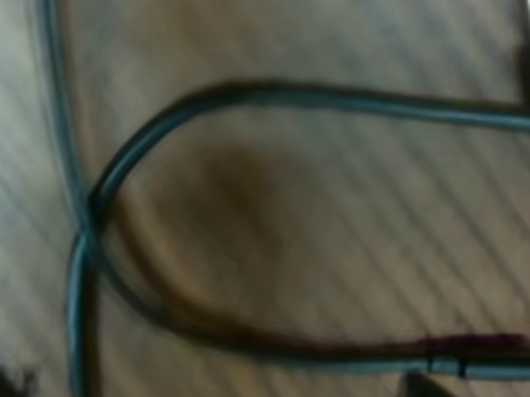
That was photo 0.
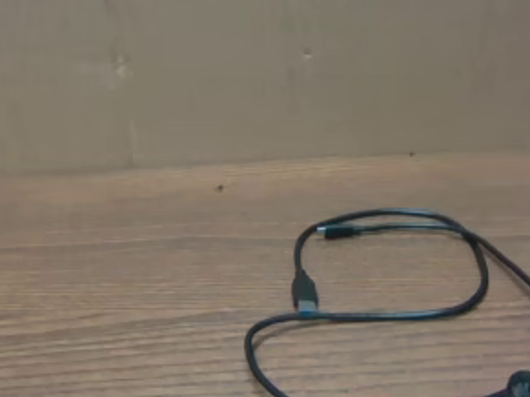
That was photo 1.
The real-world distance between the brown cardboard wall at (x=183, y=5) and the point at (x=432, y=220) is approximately 0.31 m.
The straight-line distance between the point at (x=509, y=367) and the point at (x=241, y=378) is 0.16 m.
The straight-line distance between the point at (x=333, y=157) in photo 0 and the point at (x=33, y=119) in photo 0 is 0.07 m.
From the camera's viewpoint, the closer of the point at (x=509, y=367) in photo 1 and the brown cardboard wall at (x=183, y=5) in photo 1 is the point at (x=509, y=367) in photo 1.
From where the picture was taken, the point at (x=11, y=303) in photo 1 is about 0.44 m away.
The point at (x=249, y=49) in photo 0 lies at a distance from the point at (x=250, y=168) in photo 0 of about 0.03 m.
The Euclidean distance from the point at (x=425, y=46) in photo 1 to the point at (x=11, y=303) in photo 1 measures 0.44 m.
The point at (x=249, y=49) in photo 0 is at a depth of 0.13 m.
